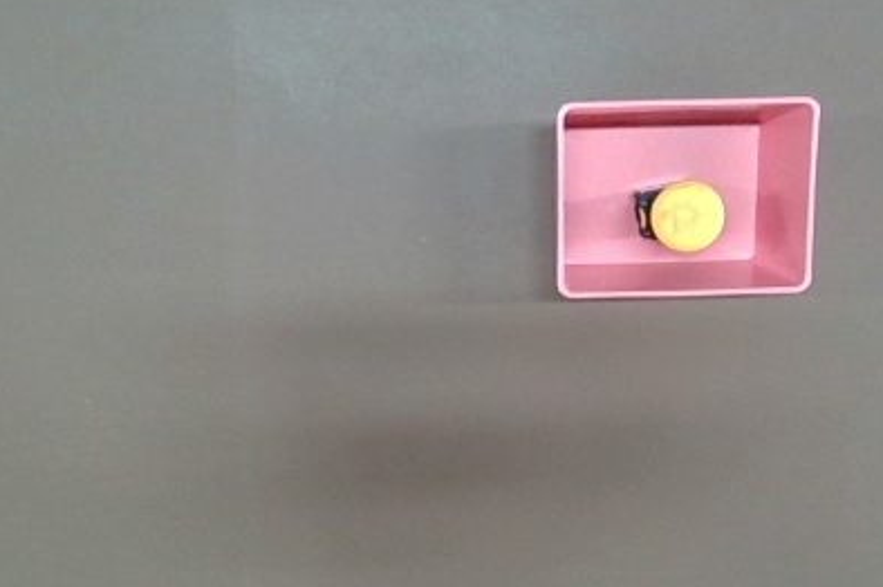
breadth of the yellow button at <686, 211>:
3.8 centimetres
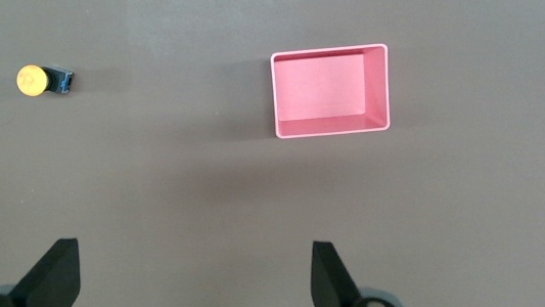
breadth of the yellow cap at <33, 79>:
3.8 centimetres
